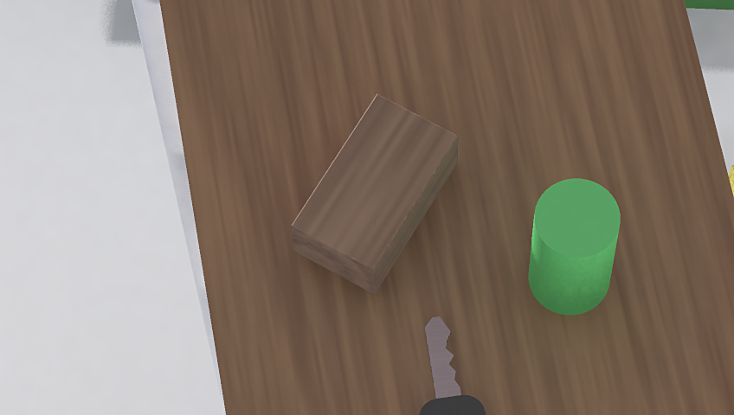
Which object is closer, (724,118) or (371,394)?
(371,394)

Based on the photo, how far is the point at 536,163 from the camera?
2.858ft

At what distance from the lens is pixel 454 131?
0.877m

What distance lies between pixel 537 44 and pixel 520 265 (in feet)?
0.273

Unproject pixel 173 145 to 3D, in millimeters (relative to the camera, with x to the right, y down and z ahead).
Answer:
(-78, -25, 1033)

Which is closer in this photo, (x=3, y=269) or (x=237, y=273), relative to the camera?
(x=237, y=273)

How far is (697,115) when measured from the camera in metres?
0.877

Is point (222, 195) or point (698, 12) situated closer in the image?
point (222, 195)

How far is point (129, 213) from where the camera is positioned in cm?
152.4

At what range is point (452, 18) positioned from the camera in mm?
894

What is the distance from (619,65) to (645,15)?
0.021m

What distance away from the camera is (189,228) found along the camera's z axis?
111.3 cm

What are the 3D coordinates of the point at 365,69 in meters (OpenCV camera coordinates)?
(0.000, -0.048, 0.887)

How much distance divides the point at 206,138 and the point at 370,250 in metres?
0.080

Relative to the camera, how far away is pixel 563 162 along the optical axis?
871 millimetres

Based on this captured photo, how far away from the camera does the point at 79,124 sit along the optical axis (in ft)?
5.079

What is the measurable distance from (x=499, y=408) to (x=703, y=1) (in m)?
0.644
